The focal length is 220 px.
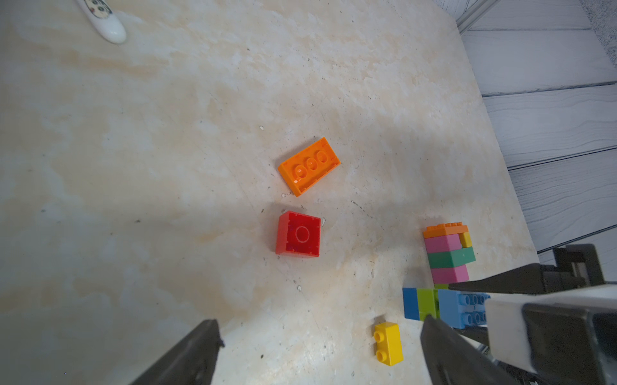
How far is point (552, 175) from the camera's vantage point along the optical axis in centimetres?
53.9

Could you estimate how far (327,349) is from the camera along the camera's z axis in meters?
0.187

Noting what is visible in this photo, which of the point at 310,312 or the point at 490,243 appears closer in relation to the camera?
the point at 310,312

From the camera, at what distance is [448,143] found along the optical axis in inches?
16.19

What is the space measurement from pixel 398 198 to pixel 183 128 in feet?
0.822

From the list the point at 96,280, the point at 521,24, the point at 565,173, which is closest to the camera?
the point at 96,280

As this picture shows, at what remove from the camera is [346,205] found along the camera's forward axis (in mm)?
236

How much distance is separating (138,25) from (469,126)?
589 millimetres

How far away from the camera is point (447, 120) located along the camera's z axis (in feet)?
1.426

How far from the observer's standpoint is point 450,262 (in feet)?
0.882

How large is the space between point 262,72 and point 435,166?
0.301 meters

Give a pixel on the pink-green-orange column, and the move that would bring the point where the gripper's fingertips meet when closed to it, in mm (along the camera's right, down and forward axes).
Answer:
(447, 253), offset (165, 8, 176)

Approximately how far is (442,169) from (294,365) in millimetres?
359

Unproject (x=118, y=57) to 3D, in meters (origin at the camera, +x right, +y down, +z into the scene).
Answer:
(-0.140, -0.098, 0.153)

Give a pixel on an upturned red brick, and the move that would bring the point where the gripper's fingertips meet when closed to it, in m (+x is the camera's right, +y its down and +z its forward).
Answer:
[298, 234], offset (-0.014, -0.027, 0.080)

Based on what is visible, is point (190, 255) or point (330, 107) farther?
point (330, 107)

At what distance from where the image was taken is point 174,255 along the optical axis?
5.68 inches

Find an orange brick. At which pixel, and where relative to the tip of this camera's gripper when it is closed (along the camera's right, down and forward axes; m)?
[308, 166], offset (-0.007, -0.084, 0.114)

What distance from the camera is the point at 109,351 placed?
11.8 cm

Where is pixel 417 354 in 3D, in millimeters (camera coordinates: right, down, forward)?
(113, 158, 242)
